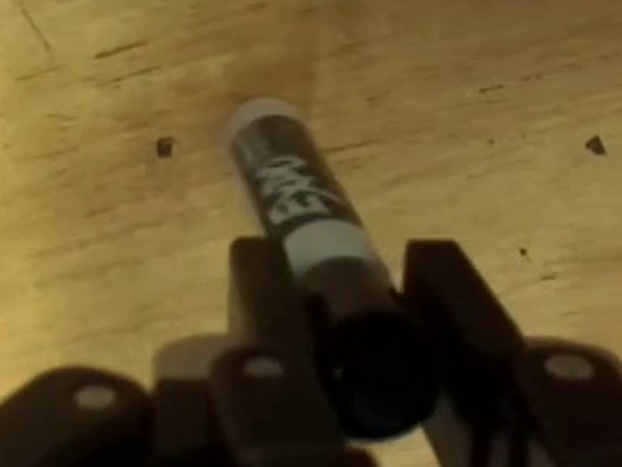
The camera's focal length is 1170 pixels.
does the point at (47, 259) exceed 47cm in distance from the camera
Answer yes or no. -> No.
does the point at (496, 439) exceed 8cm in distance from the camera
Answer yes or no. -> Yes.
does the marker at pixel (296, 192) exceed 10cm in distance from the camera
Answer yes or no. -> Yes.
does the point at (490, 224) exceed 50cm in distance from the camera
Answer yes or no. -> No.
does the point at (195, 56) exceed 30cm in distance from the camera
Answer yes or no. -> No.
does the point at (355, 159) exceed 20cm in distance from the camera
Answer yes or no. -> Yes.
